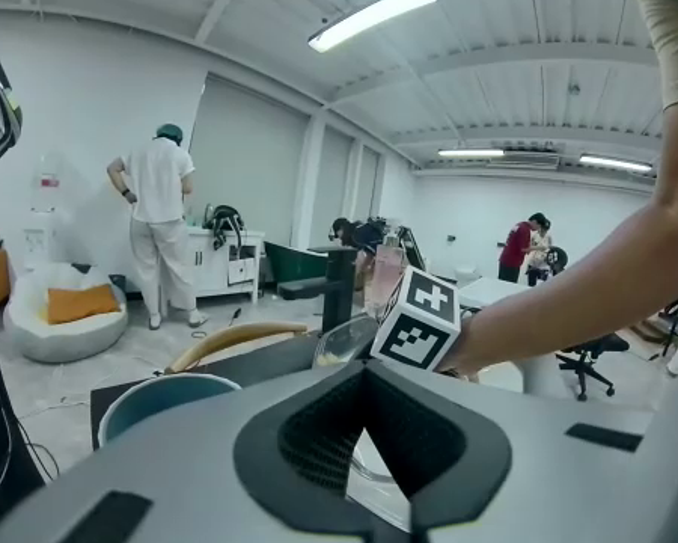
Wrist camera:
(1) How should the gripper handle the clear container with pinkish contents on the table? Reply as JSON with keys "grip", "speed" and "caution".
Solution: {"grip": "gentle, around the sides", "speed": "slow", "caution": "keep it upright in case it holds liquid"}
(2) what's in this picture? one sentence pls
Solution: A wide-angle view from a gripper over a cluttered table, with someone's arm reaching in from the right and several people standing around a white-walled room.
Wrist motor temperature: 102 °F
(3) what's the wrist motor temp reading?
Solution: The wrist motor temperature reads 102 °F.
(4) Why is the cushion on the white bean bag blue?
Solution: It isn't blue, the cushion on the white bean bag is orange.
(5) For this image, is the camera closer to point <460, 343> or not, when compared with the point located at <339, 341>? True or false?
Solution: True.
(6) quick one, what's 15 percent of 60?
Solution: 15 percent of 60 is 9.
